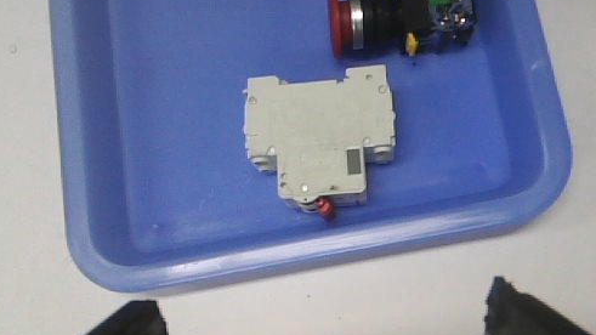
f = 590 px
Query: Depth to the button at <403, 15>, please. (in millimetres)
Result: 319 mm
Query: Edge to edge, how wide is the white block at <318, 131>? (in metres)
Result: 0.076 m
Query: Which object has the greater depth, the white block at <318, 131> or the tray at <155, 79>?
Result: the tray
